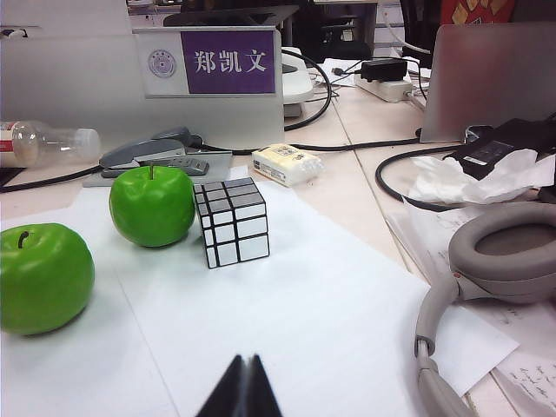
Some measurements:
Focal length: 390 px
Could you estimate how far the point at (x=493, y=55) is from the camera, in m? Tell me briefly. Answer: Approximately 0.542 meters.
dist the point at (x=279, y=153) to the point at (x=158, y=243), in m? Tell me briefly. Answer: Just about 0.205 meters.
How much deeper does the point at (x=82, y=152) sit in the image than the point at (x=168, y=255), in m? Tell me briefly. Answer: Close to 0.179 meters.
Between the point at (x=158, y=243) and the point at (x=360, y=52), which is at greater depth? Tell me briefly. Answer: The more distant is the point at (x=360, y=52).
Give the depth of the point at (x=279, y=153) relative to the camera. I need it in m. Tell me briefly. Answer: Somewhere near 0.509 meters.
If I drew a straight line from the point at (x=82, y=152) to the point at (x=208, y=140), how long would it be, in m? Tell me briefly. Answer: I'd say 0.174 meters.
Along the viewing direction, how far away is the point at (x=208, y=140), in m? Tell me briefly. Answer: Looks like 0.591 meters.
